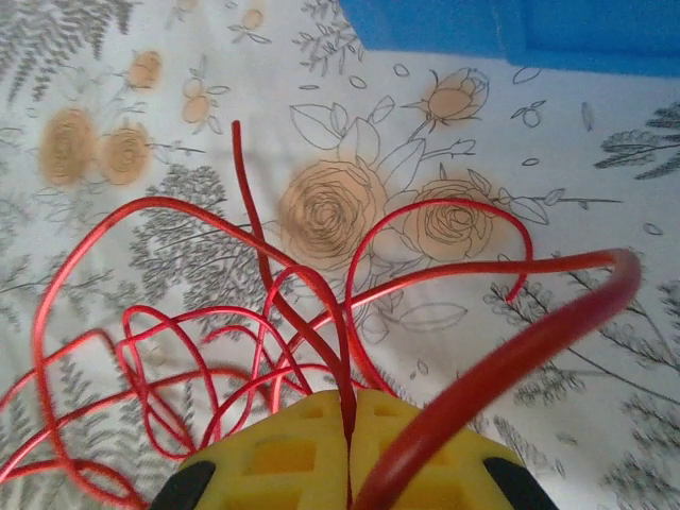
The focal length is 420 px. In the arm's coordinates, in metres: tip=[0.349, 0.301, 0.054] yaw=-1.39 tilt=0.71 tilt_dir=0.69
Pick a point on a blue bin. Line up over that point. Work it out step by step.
Blue bin: pixel (602, 36)
Where the gripper would land: (396, 387)
Error right in the picture ≈ 0.058 m
Error up in the picture ≈ 0.079 m
Picture right, in the arm's axes = (cos(yaw), sin(yaw)) = (cos(-1.39), sin(-1.39)) = (0.180, -0.984)
Picture up, in the arm's axes = (-sin(yaw), cos(yaw)) = (0.984, 0.180)
Move = error right × picture right + error up × picture up = 0.058 × (0.180, -0.984) + 0.079 × (0.984, 0.180) = (0.088, -0.043) m
Goal = tip + move = (0.349, 0.301) + (0.088, -0.043) = (0.437, 0.258) m
Length of the move = √(0.088² + (-0.043)²) = 0.098 m
Lined up to begin with (within 0.02 m)? 0.098 ≥ 0.02, so no
